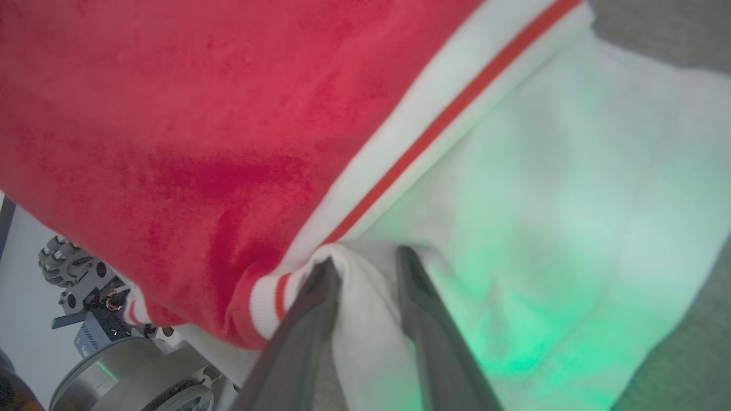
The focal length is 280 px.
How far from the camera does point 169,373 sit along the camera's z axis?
29.1 cm
